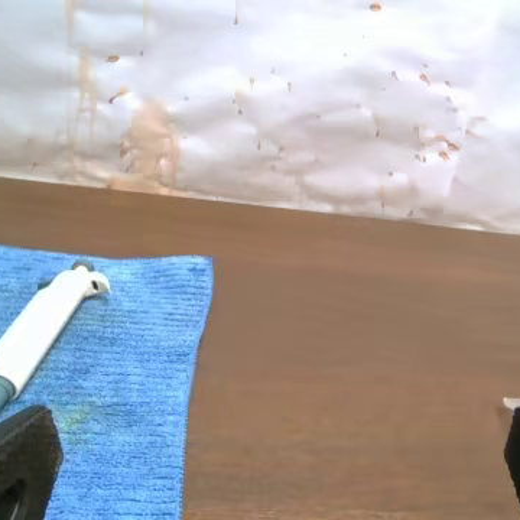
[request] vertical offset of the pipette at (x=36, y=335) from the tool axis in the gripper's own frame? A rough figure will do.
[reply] 12 cm down
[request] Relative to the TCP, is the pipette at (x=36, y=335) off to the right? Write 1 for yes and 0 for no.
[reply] 0
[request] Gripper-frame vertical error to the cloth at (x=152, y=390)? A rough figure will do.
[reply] 15 cm down
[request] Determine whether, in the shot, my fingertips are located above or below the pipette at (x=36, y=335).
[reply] below
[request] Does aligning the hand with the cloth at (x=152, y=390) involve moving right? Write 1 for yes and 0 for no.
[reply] 0
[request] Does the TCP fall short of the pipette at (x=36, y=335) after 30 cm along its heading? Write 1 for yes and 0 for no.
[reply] 0
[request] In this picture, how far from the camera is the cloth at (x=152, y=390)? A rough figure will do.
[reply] approximately 32 cm
